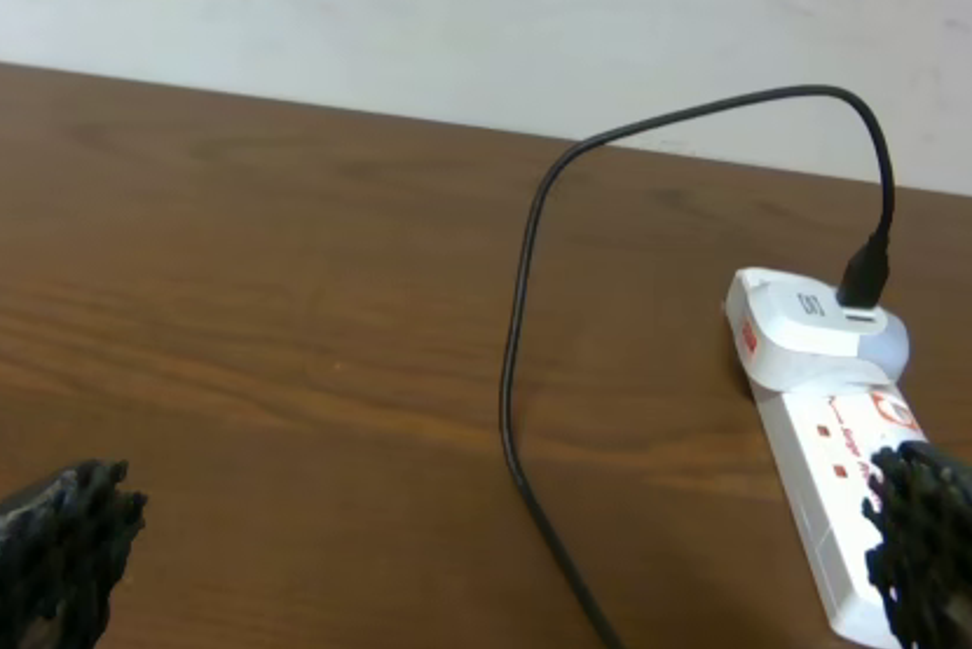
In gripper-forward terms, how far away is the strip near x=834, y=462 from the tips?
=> Around 16.8 cm forward.
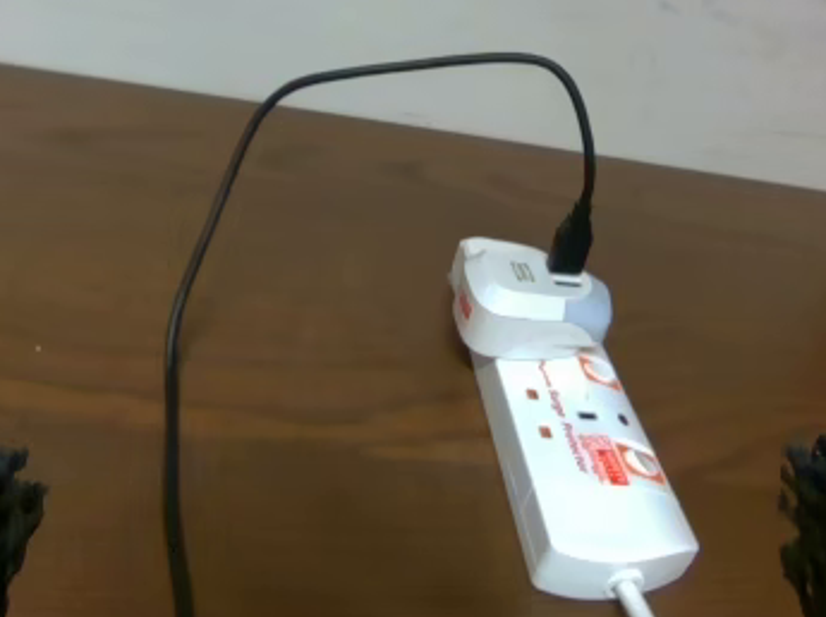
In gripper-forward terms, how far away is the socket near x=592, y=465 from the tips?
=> Around 17.1 cm forward.
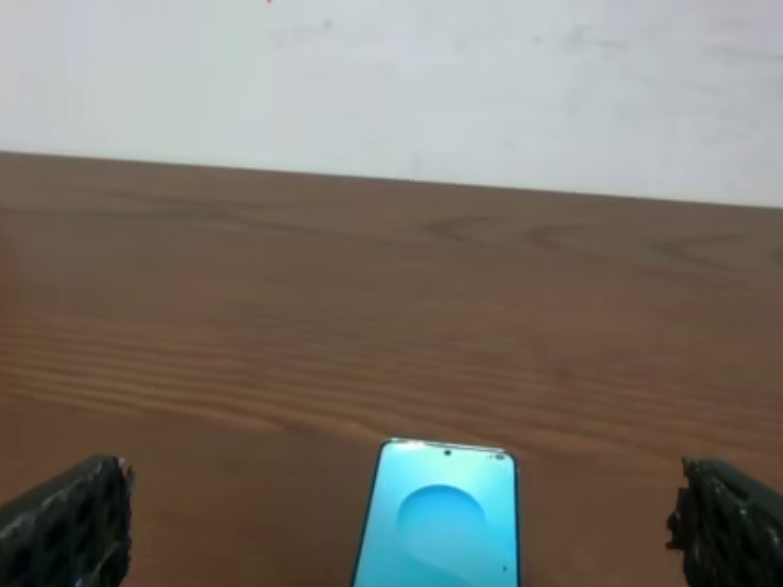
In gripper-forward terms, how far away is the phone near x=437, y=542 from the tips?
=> Around 11.8 cm forward.
